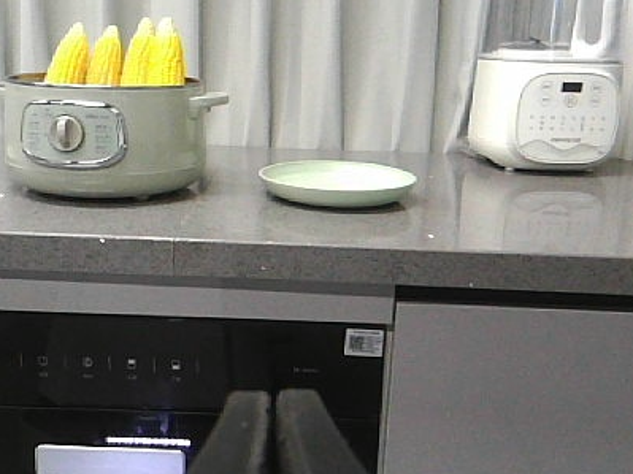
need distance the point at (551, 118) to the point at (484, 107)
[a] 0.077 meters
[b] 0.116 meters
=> b
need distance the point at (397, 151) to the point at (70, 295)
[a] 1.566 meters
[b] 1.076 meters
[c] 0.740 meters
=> c
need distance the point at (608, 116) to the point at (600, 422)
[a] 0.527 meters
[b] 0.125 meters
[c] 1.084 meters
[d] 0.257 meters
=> a
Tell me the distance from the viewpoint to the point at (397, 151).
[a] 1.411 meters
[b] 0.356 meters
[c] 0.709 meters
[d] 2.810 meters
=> a
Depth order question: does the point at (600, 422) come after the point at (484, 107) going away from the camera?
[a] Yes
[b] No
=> b
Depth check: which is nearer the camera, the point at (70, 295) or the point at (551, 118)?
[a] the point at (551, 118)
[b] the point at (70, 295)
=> b
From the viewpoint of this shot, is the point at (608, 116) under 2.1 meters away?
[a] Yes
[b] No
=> a
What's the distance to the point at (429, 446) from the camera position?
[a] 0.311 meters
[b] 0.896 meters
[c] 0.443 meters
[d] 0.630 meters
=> b
